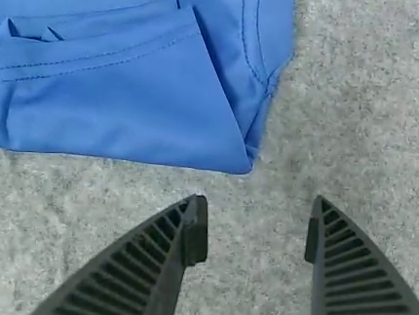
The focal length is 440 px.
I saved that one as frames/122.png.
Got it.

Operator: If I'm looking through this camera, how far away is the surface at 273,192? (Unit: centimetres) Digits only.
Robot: 24.5
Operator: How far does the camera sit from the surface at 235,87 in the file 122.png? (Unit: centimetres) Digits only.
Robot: 22.7
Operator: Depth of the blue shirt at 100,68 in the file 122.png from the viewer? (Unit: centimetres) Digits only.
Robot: 22.1
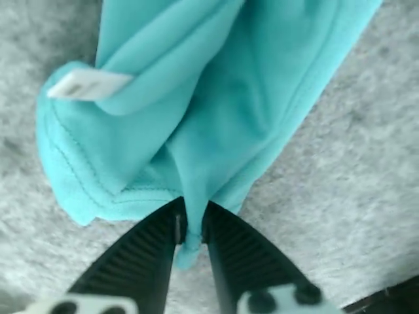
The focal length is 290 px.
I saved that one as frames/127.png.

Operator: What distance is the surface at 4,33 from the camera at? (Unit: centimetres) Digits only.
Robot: 10.3
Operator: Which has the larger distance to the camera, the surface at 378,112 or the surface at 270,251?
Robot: surface at 378,112
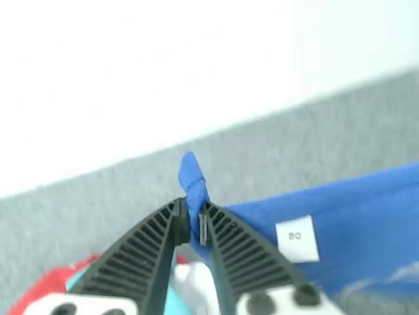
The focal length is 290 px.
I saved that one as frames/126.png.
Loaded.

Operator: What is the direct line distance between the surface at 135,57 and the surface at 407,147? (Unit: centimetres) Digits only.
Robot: 47.5
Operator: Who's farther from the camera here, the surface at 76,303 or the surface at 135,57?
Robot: surface at 135,57
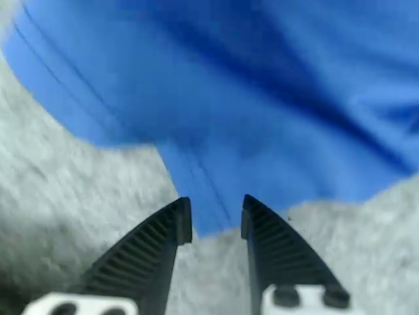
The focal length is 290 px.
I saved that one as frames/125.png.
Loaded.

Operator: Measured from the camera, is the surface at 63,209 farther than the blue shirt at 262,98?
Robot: yes
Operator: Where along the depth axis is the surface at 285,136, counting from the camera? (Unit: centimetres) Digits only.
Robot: 14.7
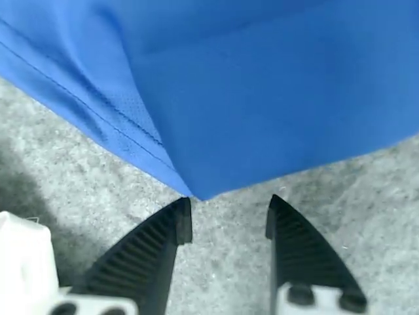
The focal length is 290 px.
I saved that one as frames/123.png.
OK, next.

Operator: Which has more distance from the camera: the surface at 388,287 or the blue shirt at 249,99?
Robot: surface at 388,287
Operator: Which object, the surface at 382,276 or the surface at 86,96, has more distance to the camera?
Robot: surface at 382,276
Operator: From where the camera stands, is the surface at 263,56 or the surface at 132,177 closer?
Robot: surface at 263,56
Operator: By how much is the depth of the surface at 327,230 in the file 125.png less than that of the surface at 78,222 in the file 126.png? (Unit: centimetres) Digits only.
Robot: 33.3
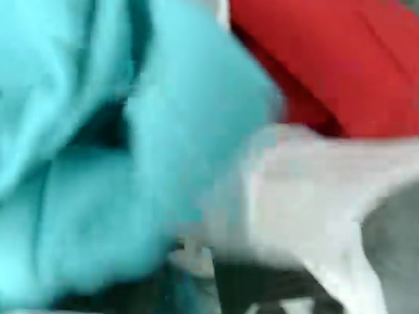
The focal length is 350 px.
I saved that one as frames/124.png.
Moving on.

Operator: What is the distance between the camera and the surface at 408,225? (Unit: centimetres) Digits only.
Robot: 16.2
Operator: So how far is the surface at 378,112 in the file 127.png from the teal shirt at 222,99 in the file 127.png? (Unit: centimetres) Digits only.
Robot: 7.2
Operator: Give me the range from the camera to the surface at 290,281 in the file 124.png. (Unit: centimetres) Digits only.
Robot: 9.0
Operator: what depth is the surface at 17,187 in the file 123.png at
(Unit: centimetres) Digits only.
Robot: 15.8
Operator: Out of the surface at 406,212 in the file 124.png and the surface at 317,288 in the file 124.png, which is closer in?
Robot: surface at 317,288 in the file 124.png
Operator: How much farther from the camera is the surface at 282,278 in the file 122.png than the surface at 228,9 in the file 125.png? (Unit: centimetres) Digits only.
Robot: 11.7
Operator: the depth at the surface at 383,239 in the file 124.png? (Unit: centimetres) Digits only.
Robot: 16.5
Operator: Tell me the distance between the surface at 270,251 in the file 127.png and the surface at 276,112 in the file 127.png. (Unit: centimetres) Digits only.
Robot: 5.0
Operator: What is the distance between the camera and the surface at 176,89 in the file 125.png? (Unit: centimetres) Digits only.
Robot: 13.6
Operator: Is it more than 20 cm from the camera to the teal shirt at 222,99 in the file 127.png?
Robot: no
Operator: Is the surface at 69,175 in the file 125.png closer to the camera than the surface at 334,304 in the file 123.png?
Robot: no
